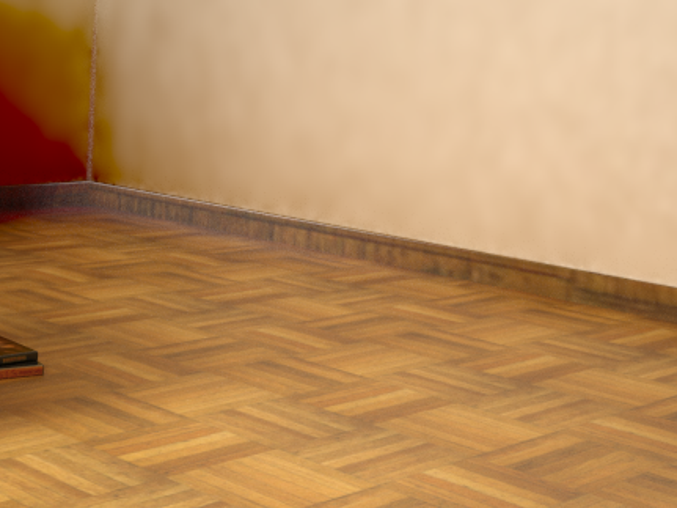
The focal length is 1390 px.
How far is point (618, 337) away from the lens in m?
3.77

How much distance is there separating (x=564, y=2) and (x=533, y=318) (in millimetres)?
955

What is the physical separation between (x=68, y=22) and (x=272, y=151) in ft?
4.04

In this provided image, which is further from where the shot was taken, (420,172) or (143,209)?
(143,209)

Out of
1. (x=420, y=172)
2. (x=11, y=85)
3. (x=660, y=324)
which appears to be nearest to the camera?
(x=660, y=324)

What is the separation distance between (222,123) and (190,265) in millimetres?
888

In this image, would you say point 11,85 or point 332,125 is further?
point 11,85

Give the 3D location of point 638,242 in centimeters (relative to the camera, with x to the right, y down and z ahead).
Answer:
(86, -3, 405)

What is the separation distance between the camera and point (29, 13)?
18.4ft

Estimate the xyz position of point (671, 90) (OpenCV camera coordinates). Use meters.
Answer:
(0.95, -0.46, 3.91)

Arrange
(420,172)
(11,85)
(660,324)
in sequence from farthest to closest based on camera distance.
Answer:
(11,85) → (420,172) → (660,324)

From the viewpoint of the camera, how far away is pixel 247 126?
5201 mm

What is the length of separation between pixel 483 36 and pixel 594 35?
0.42 m

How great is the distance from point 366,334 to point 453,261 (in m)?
0.92

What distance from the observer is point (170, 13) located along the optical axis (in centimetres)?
548

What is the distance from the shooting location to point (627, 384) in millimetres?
3276

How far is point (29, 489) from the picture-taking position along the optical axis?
2.43 meters

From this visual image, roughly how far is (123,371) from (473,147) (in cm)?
164

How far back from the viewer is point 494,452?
273 centimetres

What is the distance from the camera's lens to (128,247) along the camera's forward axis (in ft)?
16.0

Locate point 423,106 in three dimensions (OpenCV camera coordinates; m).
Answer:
(0.28, -0.48, 4.58)

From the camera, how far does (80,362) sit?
10.8 ft

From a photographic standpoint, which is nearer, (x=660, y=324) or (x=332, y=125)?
(x=660, y=324)
